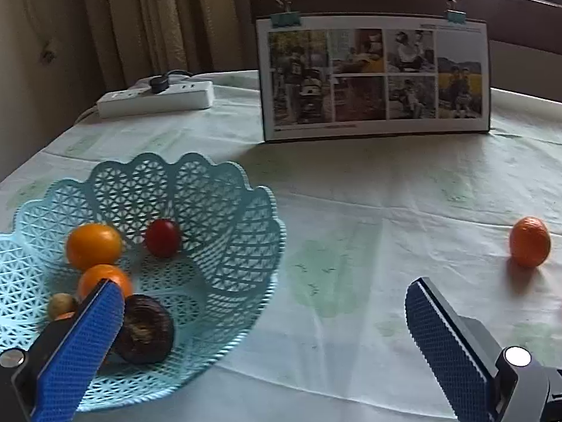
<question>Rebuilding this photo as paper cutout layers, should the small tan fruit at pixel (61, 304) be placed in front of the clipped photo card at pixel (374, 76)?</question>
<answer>yes</answer>
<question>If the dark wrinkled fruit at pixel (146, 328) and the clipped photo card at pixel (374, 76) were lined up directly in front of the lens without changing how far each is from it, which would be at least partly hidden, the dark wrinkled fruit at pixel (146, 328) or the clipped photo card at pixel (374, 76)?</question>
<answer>the clipped photo card</answer>
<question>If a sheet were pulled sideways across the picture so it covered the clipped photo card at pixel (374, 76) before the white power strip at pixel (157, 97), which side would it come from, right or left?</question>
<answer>right</answer>
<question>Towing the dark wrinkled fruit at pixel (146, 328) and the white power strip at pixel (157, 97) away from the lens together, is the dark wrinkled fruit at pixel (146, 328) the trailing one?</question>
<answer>yes</answer>
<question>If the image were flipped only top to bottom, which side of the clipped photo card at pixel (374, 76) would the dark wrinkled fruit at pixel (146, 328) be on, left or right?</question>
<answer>left</answer>
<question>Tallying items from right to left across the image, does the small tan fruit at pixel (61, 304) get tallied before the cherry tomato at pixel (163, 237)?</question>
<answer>no</answer>
